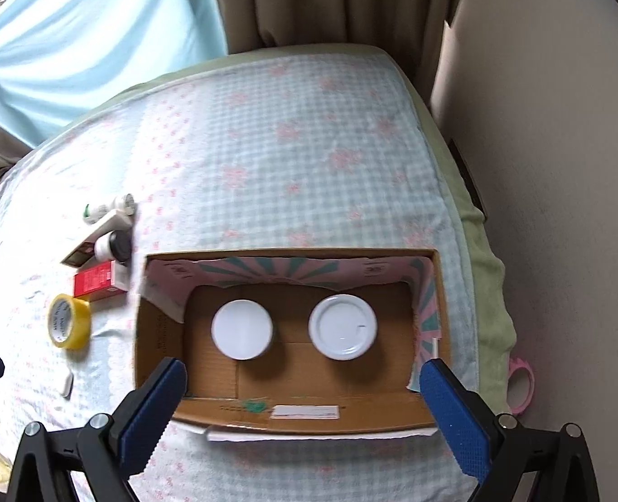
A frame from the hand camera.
**Question:** I'm checking: the red box @ (96, 281) further than 150 millimeters from the camera?
**Answer:** Yes

**Question:** Which of the two, the open cardboard box @ (156, 326) or the checked blue-and-pink cover @ (300, 145), is further from the camera?
**Answer:** The checked blue-and-pink cover

**Question:** What's the camera's distance to the pink tape roll @ (520, 388)?
**Answer:** 358 millimeters

**Question:** Which sits in front relative to the camera, the yellow tape roll @ (69, 322) or pixel (412, 385)?
**Answer:** Pixel (412, 385)

